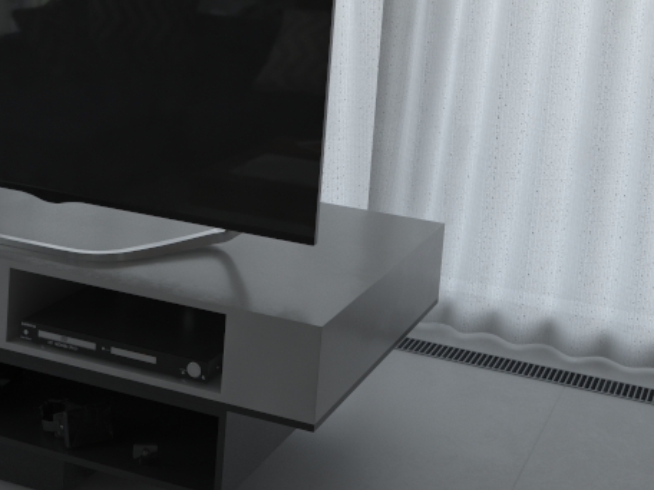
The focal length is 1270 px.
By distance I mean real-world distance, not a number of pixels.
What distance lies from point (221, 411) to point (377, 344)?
0.42 metres

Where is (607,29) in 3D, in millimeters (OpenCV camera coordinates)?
(782, -598, 3529)

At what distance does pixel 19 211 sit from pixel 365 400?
1.04 m

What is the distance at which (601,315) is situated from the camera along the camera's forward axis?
380 centimetres

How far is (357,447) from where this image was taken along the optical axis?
123 inches

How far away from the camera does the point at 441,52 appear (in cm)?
375

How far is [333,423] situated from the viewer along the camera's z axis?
3236 millimetres

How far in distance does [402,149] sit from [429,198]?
0.17m

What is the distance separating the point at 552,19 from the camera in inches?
142

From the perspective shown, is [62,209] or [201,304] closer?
[201,304]

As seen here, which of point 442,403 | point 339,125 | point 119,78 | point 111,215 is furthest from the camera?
point 339,125

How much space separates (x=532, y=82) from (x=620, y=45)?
28 cm

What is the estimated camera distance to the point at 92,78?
2.66 metres

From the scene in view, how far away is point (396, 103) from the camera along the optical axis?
386cm

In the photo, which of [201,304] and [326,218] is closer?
[201,304]

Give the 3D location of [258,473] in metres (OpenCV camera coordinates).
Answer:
(-0.15, 0.50, 2.94)

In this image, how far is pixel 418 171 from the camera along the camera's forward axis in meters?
3.84

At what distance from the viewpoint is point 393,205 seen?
3.92m

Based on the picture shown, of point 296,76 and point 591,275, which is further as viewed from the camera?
point 591,275

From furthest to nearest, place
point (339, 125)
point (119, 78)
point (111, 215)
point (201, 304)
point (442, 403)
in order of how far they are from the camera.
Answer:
point (339, 125) → point (442, 403) → point (111, 215) → point (119, 78) → point (201, 304)

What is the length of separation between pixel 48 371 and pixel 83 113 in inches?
21.1

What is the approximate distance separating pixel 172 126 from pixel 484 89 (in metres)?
1.41

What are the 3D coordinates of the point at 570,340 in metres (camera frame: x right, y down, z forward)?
(0.70, 0.26, 3.80)
